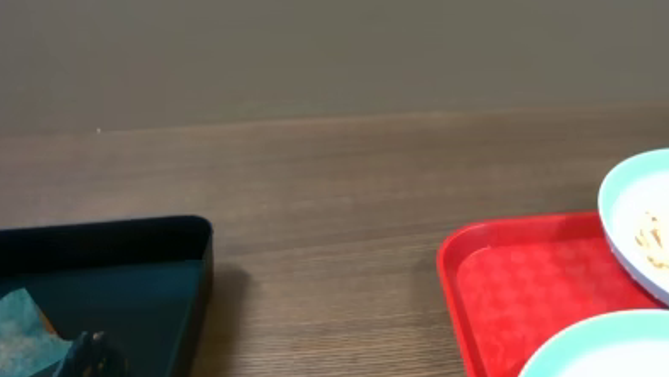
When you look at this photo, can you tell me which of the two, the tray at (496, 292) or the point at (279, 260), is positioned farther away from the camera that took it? The farther one is the point at (279, 260).
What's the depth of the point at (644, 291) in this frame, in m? Approximately 0.331 metres.
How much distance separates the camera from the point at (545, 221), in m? About 0.381 metres from the camera.
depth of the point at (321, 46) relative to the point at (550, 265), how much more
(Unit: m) Just about 0.215 metres.
